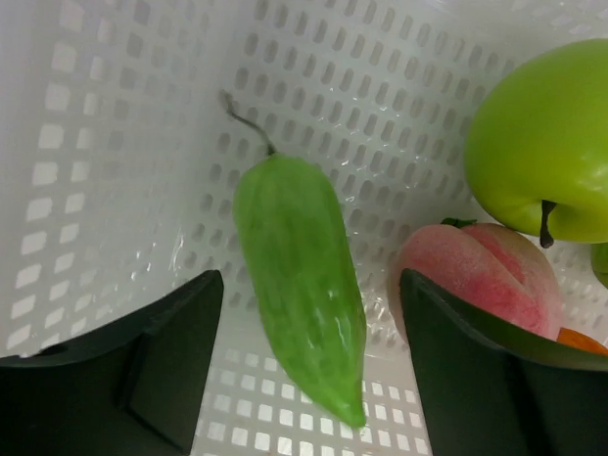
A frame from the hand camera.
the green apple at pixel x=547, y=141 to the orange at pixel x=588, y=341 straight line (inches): 4.9
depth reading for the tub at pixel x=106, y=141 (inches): 5.1
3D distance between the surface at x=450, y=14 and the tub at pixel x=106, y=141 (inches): 6.3
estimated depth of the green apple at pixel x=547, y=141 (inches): 5.1
